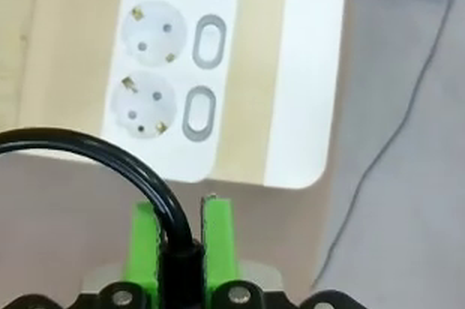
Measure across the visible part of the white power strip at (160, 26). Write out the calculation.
True size ≈ 6.6 cm
Endpoints: (120, 21), (233, 36)
Size in pixels = √((233 - 120)² + (36 - 21)²) = 114 px
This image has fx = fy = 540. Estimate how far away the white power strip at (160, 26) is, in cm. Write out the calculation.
Distance = focal length · true size / size in pixels = 540 · 6.6 / 114 = 31.3 cm
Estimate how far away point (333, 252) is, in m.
1.282
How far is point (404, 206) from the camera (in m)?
1.273
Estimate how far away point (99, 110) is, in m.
0.355
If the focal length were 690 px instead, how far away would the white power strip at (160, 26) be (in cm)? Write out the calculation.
Distance = focal length · true size / size in pixels = 690 · 6.6 / 114 = 39.9 cm
